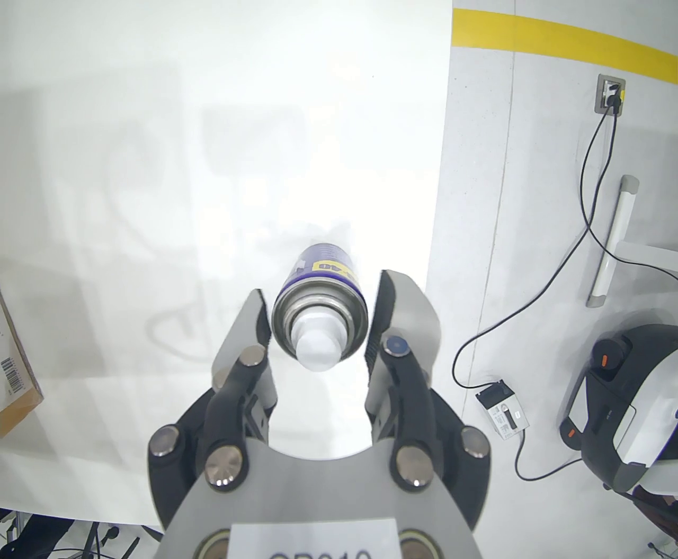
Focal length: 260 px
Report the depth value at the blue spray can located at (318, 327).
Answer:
93 millimetres
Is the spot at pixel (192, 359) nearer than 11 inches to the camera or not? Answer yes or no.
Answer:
Yes
